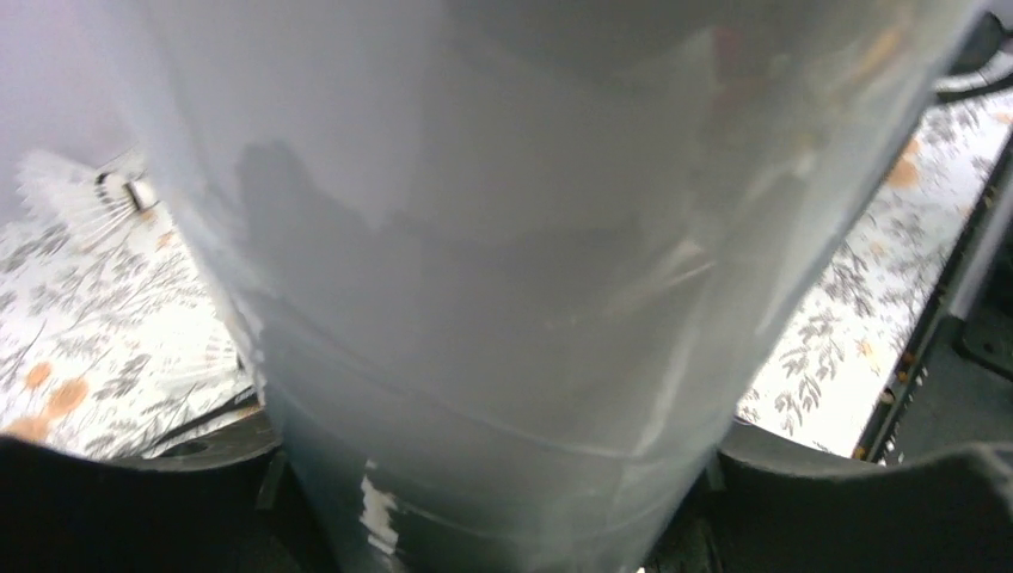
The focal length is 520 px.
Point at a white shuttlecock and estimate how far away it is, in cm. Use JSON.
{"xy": [93, 199], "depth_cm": 46.9}
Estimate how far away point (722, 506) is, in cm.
7.1
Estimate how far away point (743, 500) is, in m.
0.07
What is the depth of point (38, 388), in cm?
39.6
